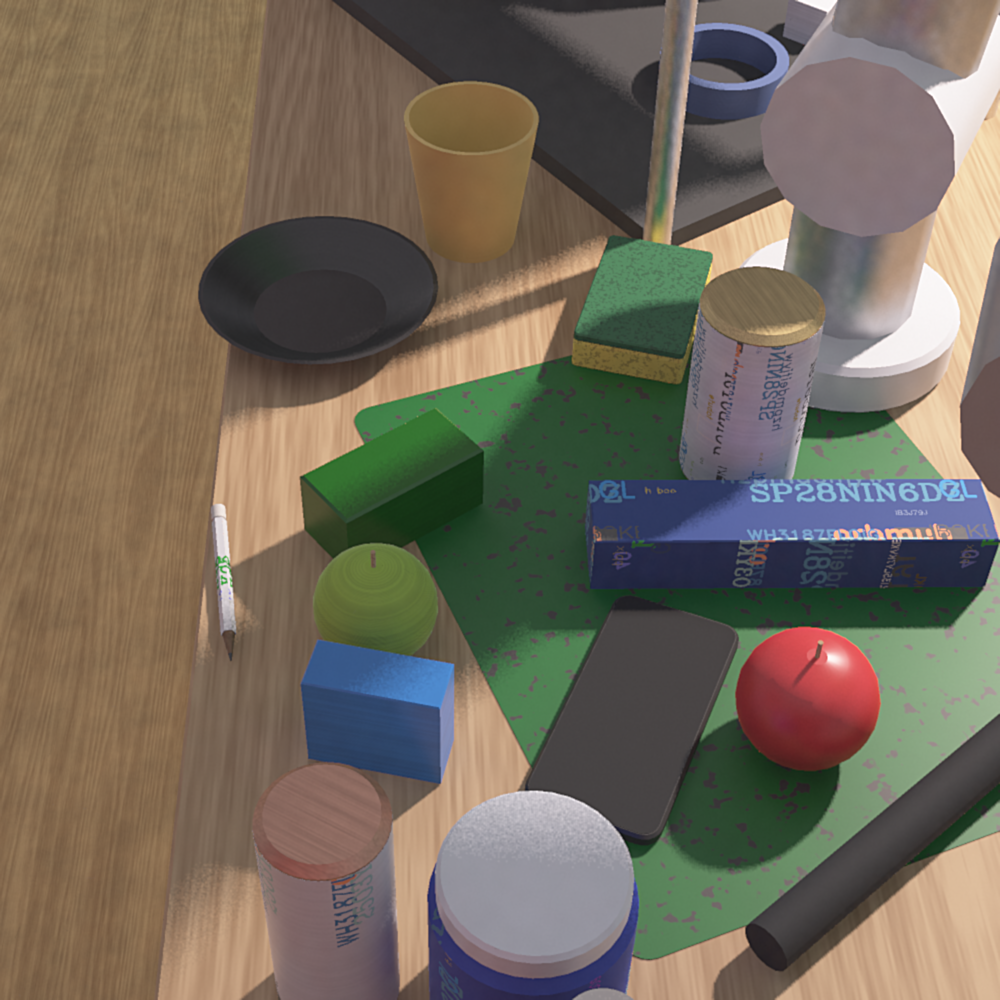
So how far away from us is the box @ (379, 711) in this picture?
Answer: 77.4 centimetres.
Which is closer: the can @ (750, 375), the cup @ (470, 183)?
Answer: The can.
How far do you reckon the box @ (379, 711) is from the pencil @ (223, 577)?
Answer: 15.6 centimetres.
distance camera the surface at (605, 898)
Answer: 64.7 centimetres.
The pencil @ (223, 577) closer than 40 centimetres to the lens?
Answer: Nope.
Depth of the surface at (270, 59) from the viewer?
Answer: 127.0 centimetres.
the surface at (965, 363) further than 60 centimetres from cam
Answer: Yep.
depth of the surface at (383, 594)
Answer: 81.7 centimetres.
